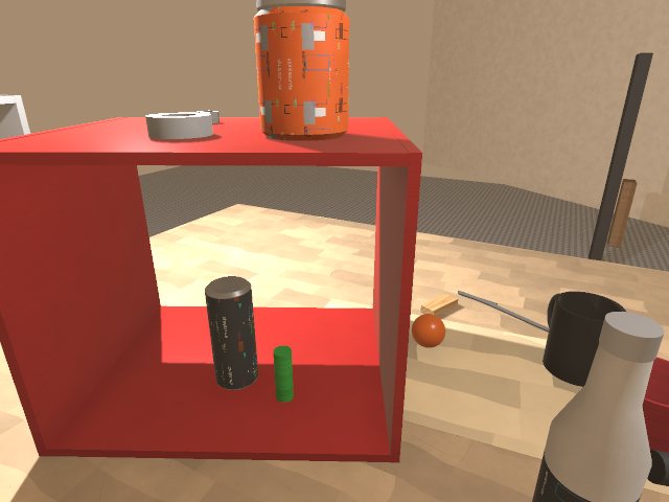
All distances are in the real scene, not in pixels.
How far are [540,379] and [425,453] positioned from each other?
0.212 meters

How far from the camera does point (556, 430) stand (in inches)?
11.70

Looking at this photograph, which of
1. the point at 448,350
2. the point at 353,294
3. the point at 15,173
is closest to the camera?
the point at 15,173

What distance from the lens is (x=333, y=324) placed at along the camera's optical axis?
0.675m

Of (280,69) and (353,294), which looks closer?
(280,69)

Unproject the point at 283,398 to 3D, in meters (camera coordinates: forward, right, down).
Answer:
(0.512, -0.060, 0.175)

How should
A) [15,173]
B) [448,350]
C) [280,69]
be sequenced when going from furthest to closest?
[448,350], [15,173], [280,69]

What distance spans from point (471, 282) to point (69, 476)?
2.242 feet

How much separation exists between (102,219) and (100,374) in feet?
0.649

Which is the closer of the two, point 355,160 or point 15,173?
point 355,160

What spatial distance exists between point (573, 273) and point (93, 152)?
0.866m

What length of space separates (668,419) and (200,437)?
1.526 feet

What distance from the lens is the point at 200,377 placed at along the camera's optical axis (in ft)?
1.830

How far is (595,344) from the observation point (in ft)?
1.740

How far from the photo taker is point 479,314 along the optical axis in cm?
72.4

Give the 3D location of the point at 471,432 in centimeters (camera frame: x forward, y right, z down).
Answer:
(48.4, 15.3, 20.2)

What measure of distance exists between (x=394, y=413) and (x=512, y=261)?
2.016ft

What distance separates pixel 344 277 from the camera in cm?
85.6

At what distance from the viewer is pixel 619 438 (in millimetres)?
267

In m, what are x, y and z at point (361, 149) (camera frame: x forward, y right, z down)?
(0.347, 0.021, -0.082)

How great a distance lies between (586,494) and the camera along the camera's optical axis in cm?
27.9

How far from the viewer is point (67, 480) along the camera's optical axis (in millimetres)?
427

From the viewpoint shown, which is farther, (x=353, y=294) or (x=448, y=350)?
(x=353, y=294)
